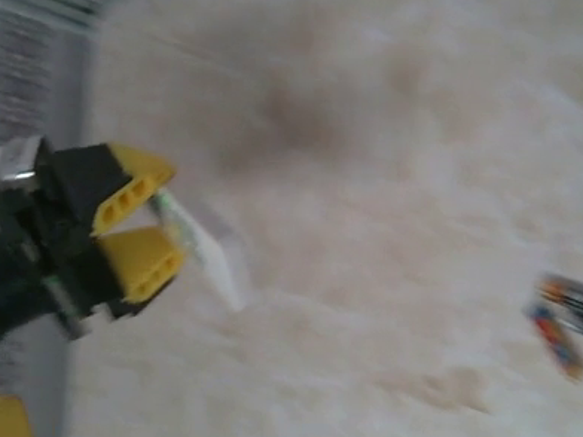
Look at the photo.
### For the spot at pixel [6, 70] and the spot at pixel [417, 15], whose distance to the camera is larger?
The spot at pixel [6, 70]

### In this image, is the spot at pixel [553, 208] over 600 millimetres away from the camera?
No

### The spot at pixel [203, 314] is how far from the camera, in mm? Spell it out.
Five hundred forty-three millimetres

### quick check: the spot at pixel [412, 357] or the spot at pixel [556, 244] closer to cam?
The spot at pixel [556, 244]

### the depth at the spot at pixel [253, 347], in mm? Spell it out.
Four hundred ninety-one millimetres

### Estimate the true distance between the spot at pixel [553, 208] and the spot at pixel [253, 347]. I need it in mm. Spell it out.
Two hundred sixty-nine millimetres

